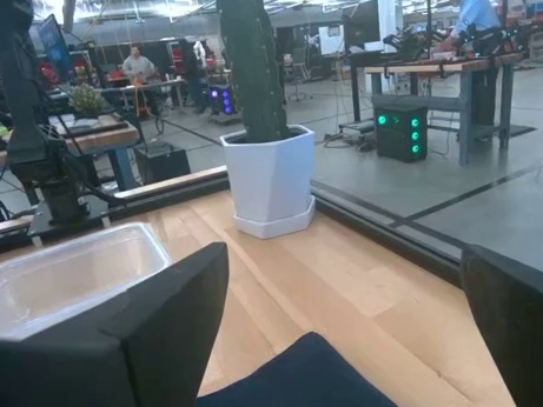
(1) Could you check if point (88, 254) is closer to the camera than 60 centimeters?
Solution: yes
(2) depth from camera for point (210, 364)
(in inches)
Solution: Maybe 14.0 inches.
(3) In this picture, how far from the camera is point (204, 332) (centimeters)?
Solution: Approximately 8.8 centimeters.
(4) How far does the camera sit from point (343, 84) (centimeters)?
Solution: 390.2 centimeters from the camera.
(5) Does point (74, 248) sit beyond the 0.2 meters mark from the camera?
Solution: yes
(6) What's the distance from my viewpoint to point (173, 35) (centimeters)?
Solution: Roughly 360.8 centimeters from the viewpoint.
